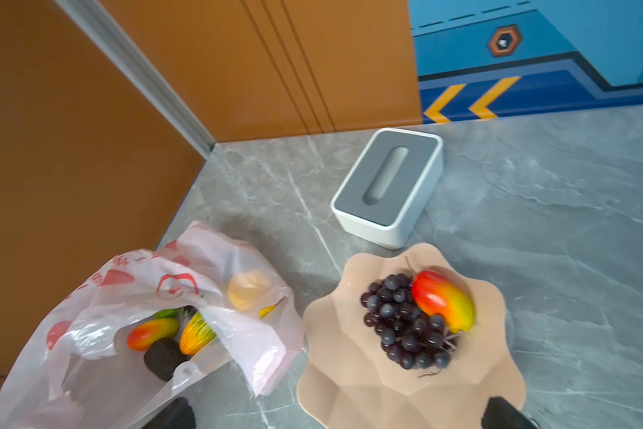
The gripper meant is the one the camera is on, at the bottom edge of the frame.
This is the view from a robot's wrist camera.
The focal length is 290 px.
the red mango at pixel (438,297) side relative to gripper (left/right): right
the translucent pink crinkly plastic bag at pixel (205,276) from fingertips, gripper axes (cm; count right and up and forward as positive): -21.1, -13.9, 30.8
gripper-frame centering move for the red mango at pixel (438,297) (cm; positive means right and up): 10.8, -10.7
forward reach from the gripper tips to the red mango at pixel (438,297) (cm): 21.3
